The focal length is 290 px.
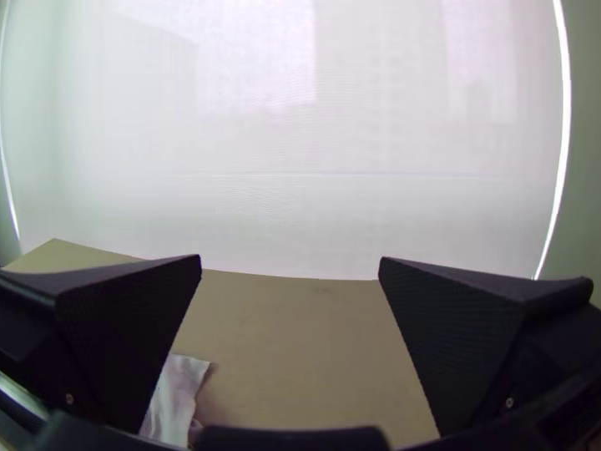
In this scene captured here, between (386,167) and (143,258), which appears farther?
(143,258)

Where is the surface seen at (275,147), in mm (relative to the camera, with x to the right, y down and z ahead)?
(-47, -150, 536)

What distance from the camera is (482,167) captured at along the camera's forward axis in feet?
1.637

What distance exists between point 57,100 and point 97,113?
0.676ft

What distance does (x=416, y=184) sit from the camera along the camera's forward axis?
1.740ft

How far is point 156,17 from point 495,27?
737mm

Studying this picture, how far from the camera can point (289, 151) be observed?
0.536 m

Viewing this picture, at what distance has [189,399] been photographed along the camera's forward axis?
301mm

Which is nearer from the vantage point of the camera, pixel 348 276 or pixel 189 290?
pixel 189 290

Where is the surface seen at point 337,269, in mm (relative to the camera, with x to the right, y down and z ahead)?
(80, 96, 614)

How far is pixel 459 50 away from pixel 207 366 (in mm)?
695

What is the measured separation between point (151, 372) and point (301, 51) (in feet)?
1.765

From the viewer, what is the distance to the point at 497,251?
561 millimetres

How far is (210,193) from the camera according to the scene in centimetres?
58.7

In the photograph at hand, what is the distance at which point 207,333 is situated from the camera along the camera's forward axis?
0.425 meters

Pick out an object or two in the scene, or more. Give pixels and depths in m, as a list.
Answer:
- t-shirt (175,396): 0.301 m

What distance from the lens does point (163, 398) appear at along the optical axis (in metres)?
0.293
